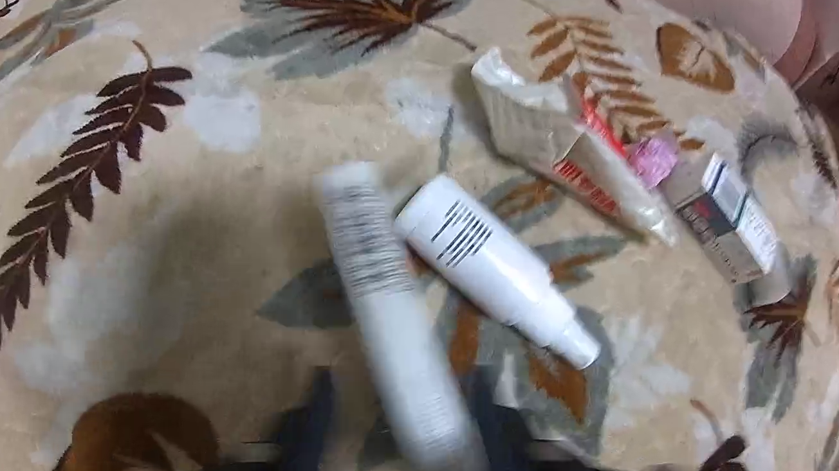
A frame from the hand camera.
With image rows numbered from the top starting at zero, is the row number of the crumpled wrapper smaller than that of the white bottle at (488, 265)?
1) no 2) yes
2)
Turning the photo upside down by flipping it top to bottom, on which side would the crumpled wrapper appear, left or right?
1) left 2) right
2)
If you convert top-origin pixel y to y-up coordinates using y' = height - y, which has the smaller y', the crumpled wrapper or the white bottle at (488, 265)?
1) the crumpled wrapper 2) the white bottle
2)
Which side of the photo is the small carton at (727, 219) on, right or left?
1) left 2) right
2)
Is the crumpled wrapper neither left of the centre nor in the exact middle of the photo?
1) no 2) yes
2)
